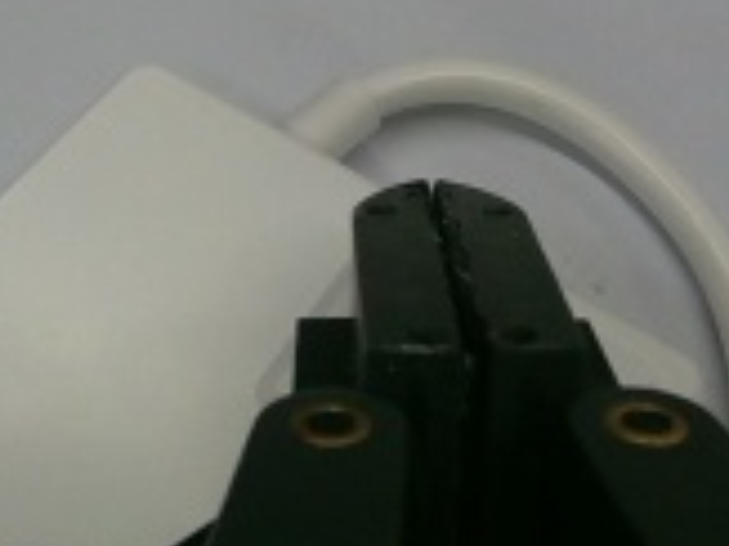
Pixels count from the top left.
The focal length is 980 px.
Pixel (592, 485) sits 7 centimeters from the camera.
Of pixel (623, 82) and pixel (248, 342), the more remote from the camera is pixel (623, 82).
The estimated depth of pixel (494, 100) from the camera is 15 centimeters.
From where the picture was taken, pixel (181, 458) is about 11 centimeters away.
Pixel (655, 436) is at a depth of 7 centimeters.
